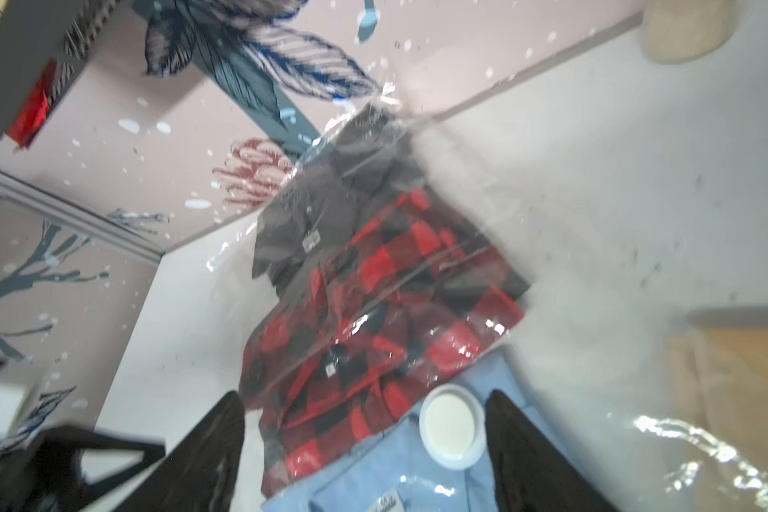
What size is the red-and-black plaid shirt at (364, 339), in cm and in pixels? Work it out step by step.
Physical size ≈ 31.8 cm
Opposite edges: (260, 431), (484, 236)
Size in pixels = √((484 − 260)² + (431 − 236)²) = 297 px
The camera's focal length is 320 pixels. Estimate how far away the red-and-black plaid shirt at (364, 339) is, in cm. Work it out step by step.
Distance = focal length × physical size / size in pixels = 320 × 31.8 / 297 = 34.3 cm
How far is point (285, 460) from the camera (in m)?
0.329
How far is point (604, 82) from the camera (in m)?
0.340
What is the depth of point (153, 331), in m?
0.670
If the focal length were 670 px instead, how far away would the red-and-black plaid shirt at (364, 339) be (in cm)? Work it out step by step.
Distance = focal length × physical size / size in pixels = 670 × 31.8 / 297 = 71.7 cm
